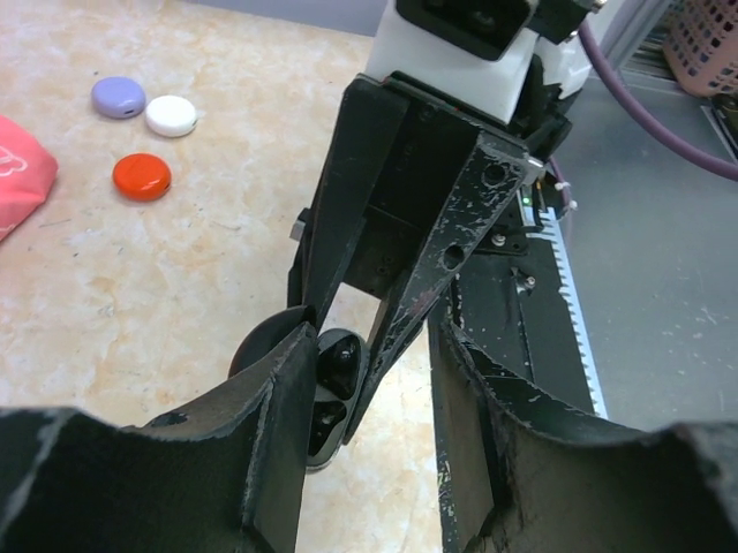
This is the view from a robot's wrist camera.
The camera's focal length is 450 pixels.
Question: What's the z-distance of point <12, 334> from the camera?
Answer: That's 331 mm.

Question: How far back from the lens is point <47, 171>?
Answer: Estimated at 380 mm.

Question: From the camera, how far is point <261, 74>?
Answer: The camera is 538 mm from point <261, 74>.

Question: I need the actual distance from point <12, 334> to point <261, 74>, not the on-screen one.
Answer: The distance is about 378 mm.

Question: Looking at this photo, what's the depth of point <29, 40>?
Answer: It's roughly 490 mm from the lens.

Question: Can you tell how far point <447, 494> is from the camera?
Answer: Close to 336 mm.

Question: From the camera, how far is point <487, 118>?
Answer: Point <487, 118> sits about 167 mm away.

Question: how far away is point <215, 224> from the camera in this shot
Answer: It's 417 mm away.

